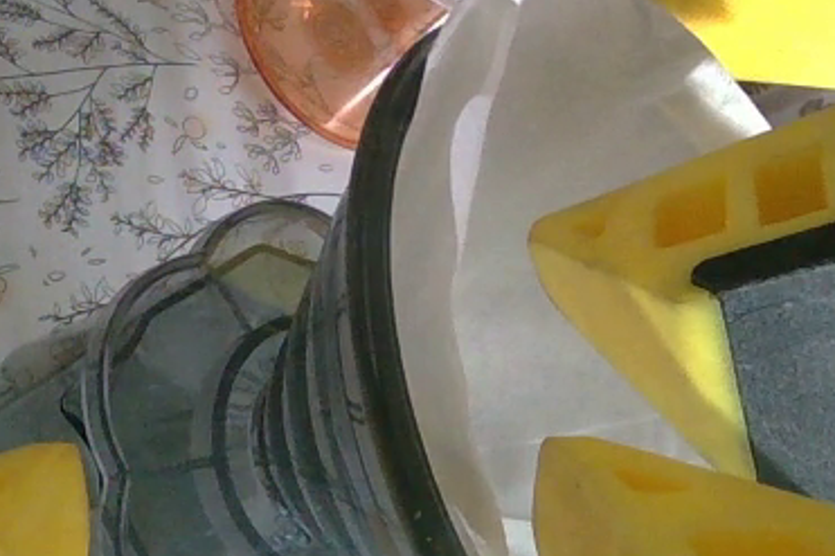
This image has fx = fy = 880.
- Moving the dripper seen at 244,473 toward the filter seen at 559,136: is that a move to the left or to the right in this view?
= right
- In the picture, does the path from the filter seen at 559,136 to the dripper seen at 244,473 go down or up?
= down
